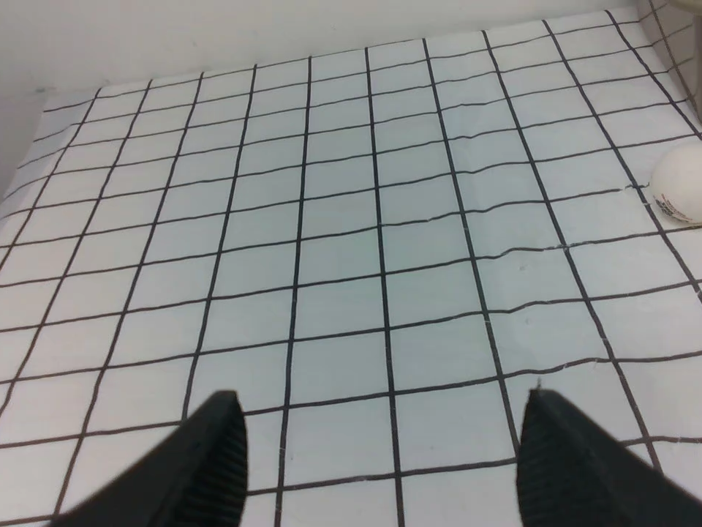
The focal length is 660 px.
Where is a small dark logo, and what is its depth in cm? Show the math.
Pixel: (672, 210)
Edges: (656, 196), (683, 221)
Size in the image = sqrt((683 - 656)^2 + (221 - 196)^2) = 37 px
Actual size ≈ 1.8 cm
Distance = focal length * actual size / size in the image = 660 * 1.8 / 37 = 32.1 cm
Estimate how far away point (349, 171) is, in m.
0.428
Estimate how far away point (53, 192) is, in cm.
47.0
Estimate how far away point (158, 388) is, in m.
0.320
